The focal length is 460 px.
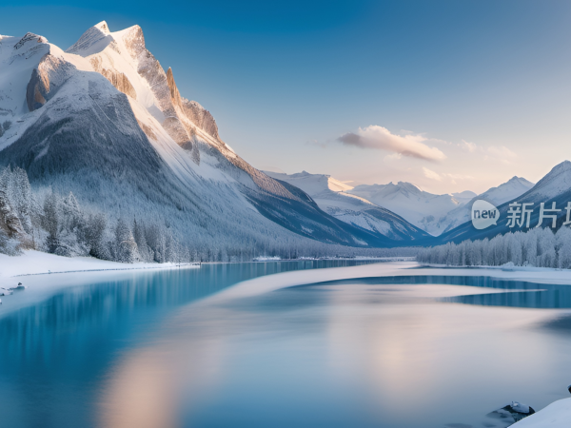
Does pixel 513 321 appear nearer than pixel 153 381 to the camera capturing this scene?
No

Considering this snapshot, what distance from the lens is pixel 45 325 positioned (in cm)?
3153

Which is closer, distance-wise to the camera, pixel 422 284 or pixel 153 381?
pixel 153 381

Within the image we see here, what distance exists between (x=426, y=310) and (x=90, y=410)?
109 feet

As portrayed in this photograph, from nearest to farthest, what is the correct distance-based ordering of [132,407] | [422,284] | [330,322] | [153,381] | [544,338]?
1. [132,407]
2. [153,381]
3. [544,338]
4. [330,322]
5. [422,284]

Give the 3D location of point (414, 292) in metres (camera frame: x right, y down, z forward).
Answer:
(17.23, 10.47, 61.11)

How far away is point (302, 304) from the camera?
46.1 m

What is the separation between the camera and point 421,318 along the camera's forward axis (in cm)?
3701

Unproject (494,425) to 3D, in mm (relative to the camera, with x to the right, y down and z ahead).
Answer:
(6260, 6340, 13636)

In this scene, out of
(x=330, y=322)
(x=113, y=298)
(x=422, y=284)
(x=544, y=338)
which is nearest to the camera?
(x=544, y=338)

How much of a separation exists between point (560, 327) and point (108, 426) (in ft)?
102

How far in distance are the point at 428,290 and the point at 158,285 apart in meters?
38.9

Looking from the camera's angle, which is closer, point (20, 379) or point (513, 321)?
point (20, 379)

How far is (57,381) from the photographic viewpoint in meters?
18.2

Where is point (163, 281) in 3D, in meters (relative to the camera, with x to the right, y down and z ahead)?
(-20.49, 11.29, 78.59)

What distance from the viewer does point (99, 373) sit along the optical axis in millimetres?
19680

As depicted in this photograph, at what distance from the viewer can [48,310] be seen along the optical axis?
38815 millimetres

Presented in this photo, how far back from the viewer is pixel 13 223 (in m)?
80.2

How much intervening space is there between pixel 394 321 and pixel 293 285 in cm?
3686

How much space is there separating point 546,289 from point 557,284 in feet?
40.8

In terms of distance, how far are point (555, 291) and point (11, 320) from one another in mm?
65448

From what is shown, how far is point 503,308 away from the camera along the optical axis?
44084 millimetres

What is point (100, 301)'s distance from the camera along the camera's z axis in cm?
4627
